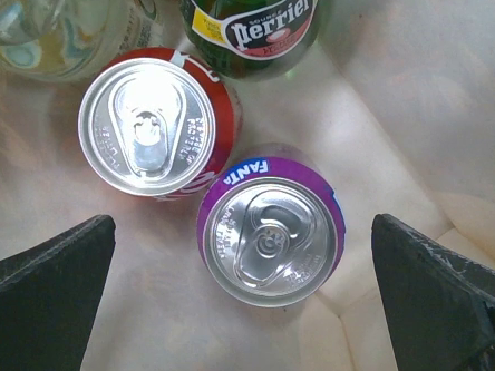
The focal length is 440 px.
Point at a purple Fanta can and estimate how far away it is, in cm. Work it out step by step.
Pixel: (269, 223)
Endpoints: (222, 174), (319, 287)
Size in the image = √((319 − 222)² + (287 − 174)²) = 149 px
Real size ≈ 6.2 cm
Distance = focal length × real size ÷ size in the image = 440 × 6.2 ÷ 149 = 18.3 cm
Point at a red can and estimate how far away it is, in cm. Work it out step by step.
Pixel: (161, 117)
Endpoints: (88, 89), (229, 159)
Size in the image = √((229 − 88)² + (159 − 89)²) = 157 px
Real size ≈ 6.3 cm
Distance = focal length × real size ÷ size in the image = 440 × 6.3 ÷ 157 = 17.7 cm
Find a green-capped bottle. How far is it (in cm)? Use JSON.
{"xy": [41, 2], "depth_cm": 14.6}
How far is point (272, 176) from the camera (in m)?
0.18
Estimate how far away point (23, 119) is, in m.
0.19
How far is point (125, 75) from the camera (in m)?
0.17
